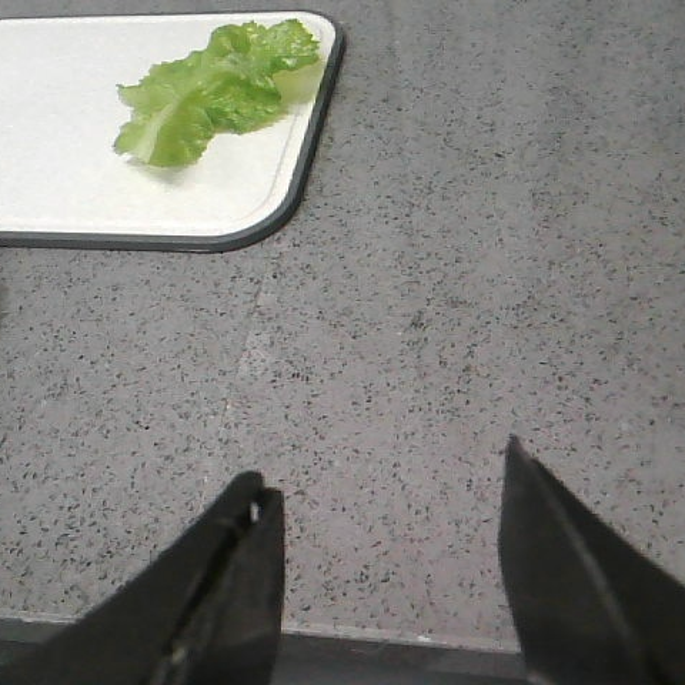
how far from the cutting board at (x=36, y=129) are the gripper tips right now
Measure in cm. 44.6cm from the fingertips.
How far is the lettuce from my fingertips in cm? It measures 38.9cm.
